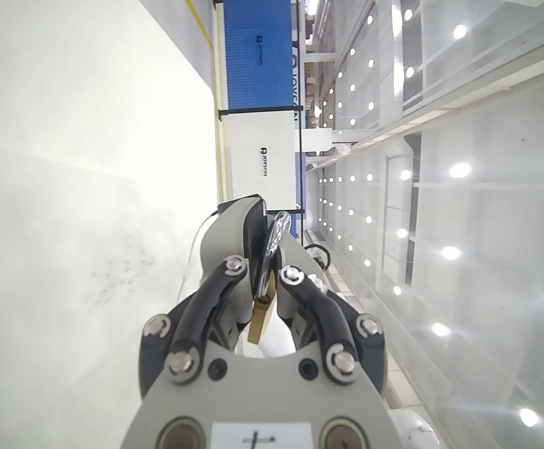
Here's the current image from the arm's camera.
Behind the table at (78, 163), at a greater camera distance, sits the spot at (159, 84), by 0.13 m.
distance from the table at (78, 163) to the spot at (451, 296) is roughly 8.21 m
The distance between the camera and the spot at (451, 296) comes out to 6.05 m.
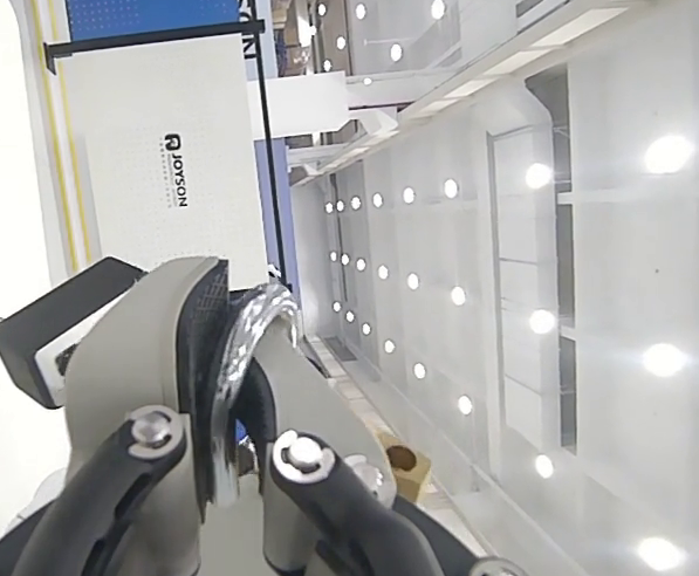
Behind the spot at (201, 0), at a greater camera distance, sits the spot at (655, 80), by 4.44 m.
distance from the spot at (480, 357) to the spot at (655, 80) is roughly 4.31 m
The distance between the camera and the spot at (628, 329) comes out to 7.62 m.
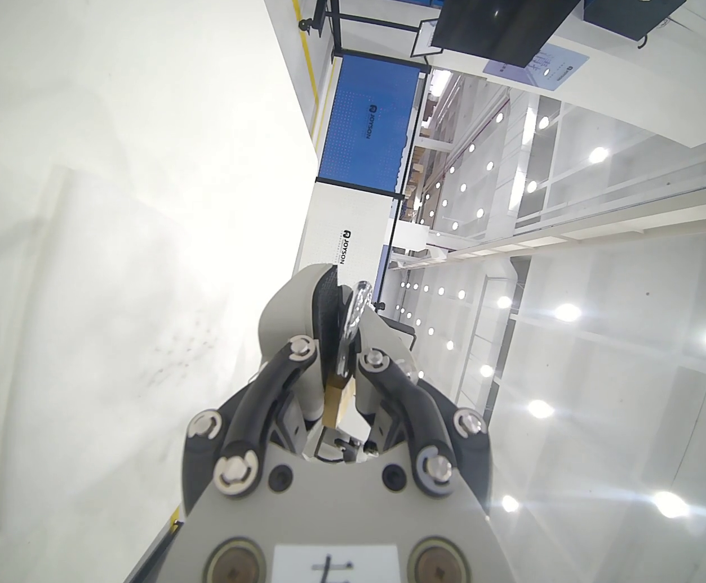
distance from the spot at (538, 528) to the spot at (610, 535) is roughly 1.50 m
The distance between the camera and the spot at (618, 237) comes out to 5.80 m.
